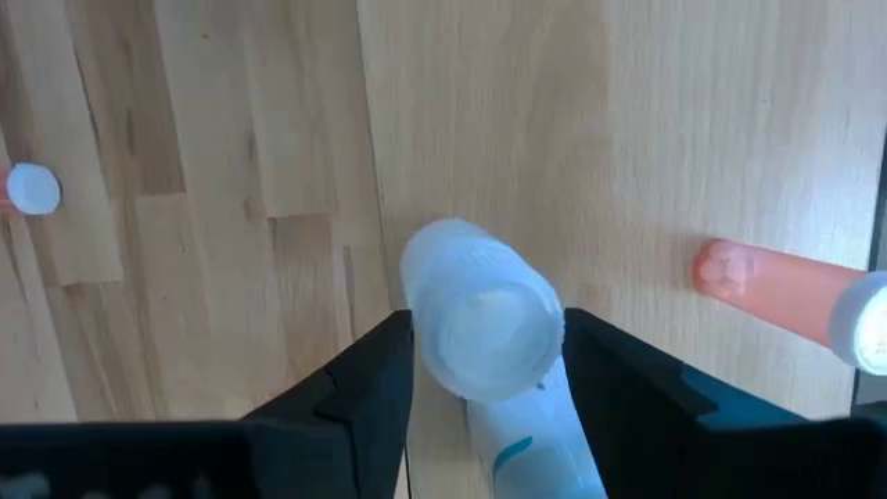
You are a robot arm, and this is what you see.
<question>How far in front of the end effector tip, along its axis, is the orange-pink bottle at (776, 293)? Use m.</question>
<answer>0.030 metres.</answer>
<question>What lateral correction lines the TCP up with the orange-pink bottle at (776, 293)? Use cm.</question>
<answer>Right 9.1 centimetres.</answer>
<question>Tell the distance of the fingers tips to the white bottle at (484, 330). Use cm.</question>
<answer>1.6 centimetres.</answer>
